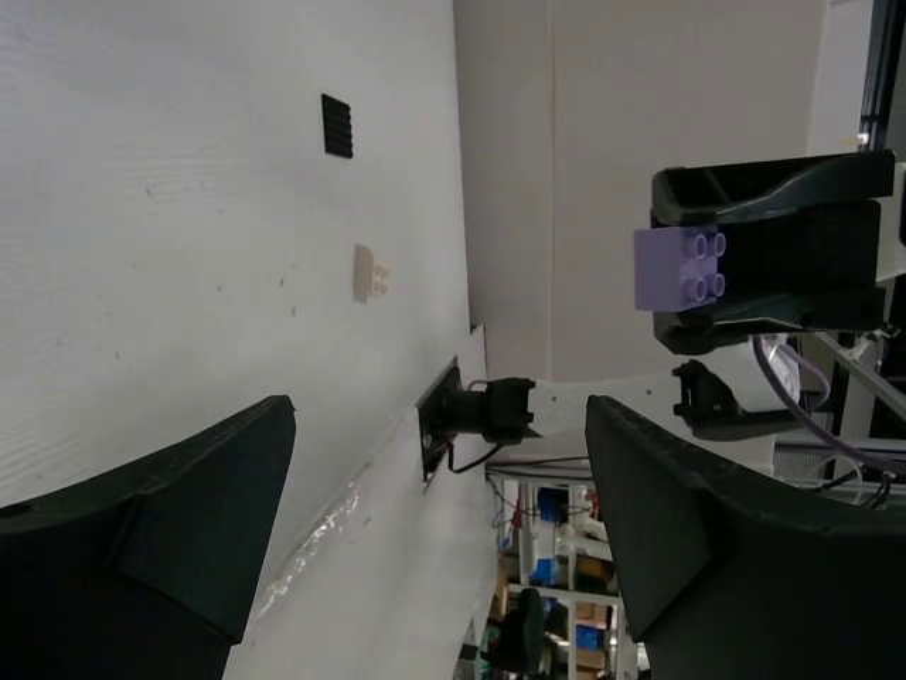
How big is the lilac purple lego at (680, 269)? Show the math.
True size: about 3.2 cm
Edges: (634, 269), (718, 269)
Size in the image = 718 - 634 = 84 px
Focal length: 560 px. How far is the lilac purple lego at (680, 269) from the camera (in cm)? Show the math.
Distance = focal length * true size / size in the image = 560 * 3.2 / 84 = 21.3 cm
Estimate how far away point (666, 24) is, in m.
0.848
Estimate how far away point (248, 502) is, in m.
0.117
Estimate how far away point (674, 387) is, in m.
0.627
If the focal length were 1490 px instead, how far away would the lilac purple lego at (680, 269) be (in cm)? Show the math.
Distance = focal length * true size / size in the image = 1490 * 3.2 / 84 = 56.8 cm
